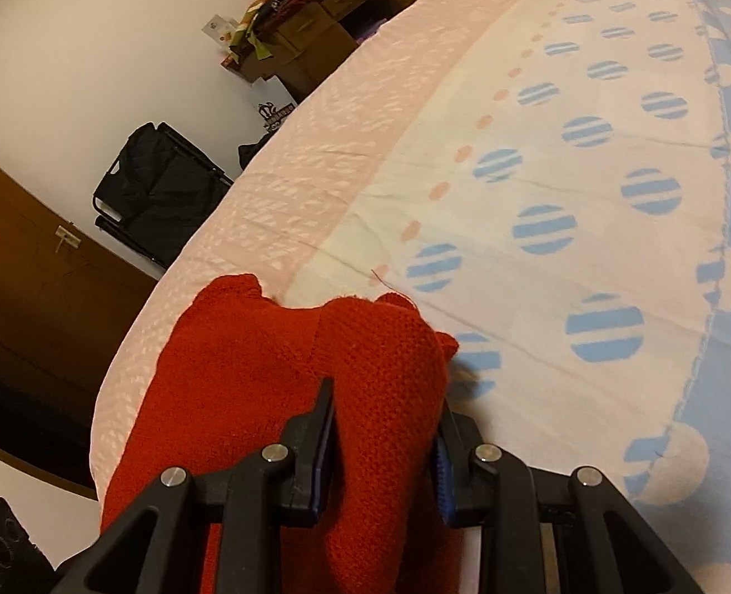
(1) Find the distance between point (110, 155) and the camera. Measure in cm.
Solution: 128.6 cm
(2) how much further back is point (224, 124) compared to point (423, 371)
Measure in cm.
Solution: 153.3 cm
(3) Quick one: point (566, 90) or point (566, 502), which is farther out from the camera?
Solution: point (566, 90)
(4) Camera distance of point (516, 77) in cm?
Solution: 19.0 cm
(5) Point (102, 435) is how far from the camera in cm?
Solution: 33.6 cm
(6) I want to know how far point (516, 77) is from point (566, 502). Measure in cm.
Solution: 25.1 cm
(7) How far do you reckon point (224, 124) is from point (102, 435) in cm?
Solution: 177.5 cm
